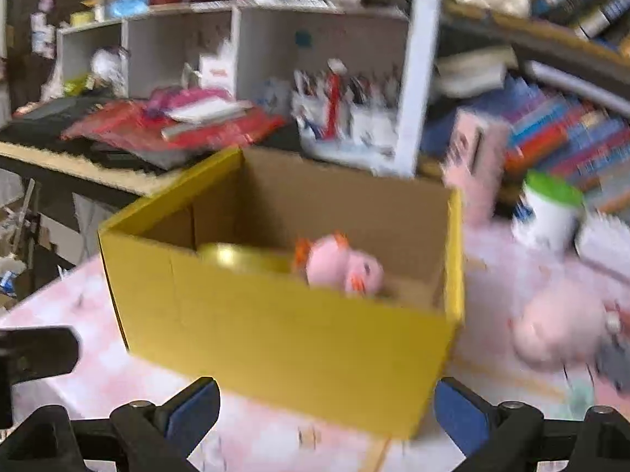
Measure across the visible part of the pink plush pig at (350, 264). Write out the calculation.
Real size ≈ 8.4 cm
Edges: (298, 254), (383, 271)
Apparent size = sqrt((383 - 298)^2 + (271 - 254)^2) = 87 px
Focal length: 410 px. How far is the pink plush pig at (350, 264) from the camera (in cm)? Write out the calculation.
Distance from the camera = focal length * real size / apparent size = 410 * 8.4 / 87 = 39.6 cm
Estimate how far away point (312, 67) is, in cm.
92.4
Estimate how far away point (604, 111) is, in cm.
52.5
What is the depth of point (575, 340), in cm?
31.6
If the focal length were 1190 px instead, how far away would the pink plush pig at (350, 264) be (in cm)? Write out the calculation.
Distance from the camera = focal length * real size / apparent size = 1190 * 8.4 / 87 = 114.9 cm
